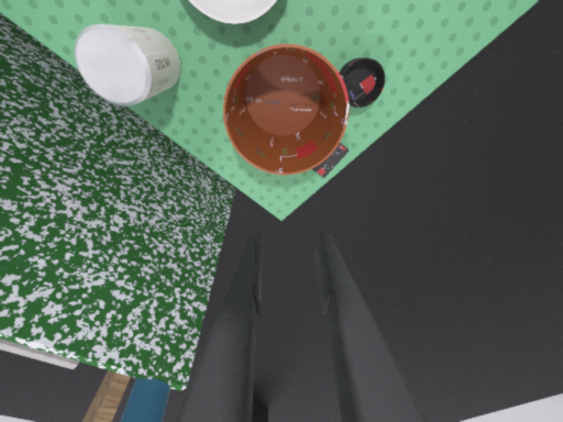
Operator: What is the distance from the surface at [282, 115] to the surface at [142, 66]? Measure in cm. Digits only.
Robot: 19.8
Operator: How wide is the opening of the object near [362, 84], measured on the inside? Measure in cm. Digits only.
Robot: 5.9
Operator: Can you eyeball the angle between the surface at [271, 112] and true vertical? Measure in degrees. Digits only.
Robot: 90
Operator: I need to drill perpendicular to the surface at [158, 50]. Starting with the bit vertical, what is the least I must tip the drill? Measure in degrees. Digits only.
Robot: 90
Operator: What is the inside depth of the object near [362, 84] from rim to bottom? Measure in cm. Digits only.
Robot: 2.9
